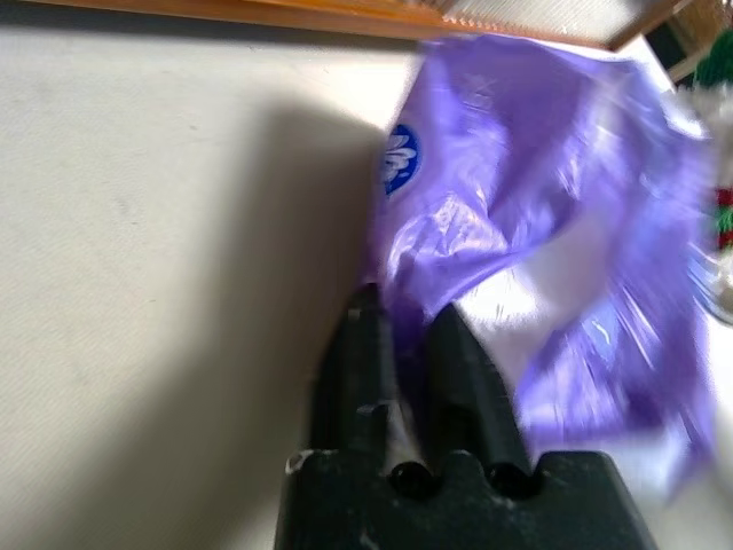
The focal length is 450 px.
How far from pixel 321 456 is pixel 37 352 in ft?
0.221

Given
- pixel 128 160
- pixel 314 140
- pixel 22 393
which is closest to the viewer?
pixel 22 393

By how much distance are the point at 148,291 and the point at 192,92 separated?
6.8cm

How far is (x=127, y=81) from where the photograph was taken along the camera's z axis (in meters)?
0.125

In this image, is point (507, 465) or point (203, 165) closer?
point (507, 465)

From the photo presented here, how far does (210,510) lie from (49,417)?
37mm

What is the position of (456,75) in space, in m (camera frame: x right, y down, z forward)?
(0.025, -0.058, 0.127)

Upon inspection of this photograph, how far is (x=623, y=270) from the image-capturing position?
0.412ft

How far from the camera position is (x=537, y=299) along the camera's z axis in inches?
4.71

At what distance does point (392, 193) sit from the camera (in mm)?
105

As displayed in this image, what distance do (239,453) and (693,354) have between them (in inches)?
5.06

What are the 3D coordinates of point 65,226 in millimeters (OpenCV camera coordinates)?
(-69, -12, 102)

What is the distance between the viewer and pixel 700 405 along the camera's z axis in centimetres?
13.0

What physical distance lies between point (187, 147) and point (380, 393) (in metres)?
0.095

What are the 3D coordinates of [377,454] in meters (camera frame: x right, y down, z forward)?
(0.002, 0.026, 0.067)

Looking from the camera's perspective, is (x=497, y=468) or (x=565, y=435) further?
(x=565, y=435)

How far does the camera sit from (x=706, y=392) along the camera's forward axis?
137mm

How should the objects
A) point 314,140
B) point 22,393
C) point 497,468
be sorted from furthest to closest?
point 314,140
point 22,393
point 497,468

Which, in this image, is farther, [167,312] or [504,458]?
[167,312]

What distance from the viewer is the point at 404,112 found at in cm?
12.2

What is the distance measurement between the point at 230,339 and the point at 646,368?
10.6cm

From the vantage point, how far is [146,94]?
127mm

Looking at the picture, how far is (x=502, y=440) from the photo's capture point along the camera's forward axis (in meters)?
0.069
